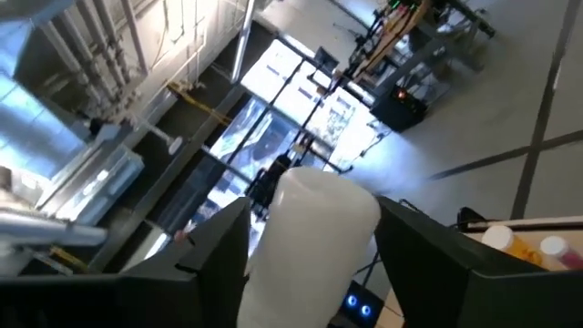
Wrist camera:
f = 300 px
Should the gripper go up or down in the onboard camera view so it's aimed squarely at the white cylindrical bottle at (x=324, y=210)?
Up
